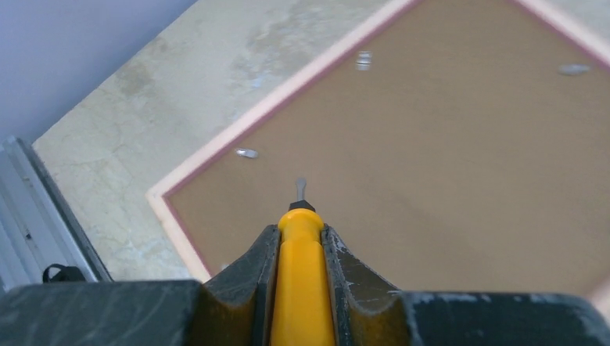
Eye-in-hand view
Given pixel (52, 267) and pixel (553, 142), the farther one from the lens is pixel (52, 267).
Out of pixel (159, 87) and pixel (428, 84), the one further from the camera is pixel (159, 87).
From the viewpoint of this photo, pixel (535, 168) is 0.305 m away.
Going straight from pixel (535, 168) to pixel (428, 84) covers 0.127 m.
